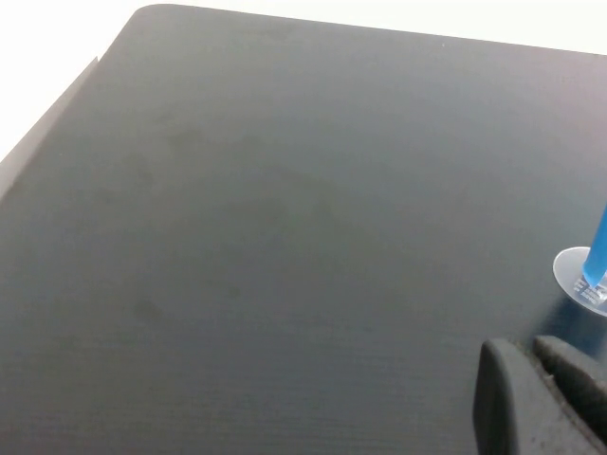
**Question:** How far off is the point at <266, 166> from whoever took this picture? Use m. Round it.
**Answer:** 0.35

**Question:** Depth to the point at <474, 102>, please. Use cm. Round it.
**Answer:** 45

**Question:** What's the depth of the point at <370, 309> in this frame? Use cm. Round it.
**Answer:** 26

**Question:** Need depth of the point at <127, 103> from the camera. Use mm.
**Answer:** 395

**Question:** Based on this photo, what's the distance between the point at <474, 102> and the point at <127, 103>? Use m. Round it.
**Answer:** 0.26

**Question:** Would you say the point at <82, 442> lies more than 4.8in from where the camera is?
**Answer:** yep

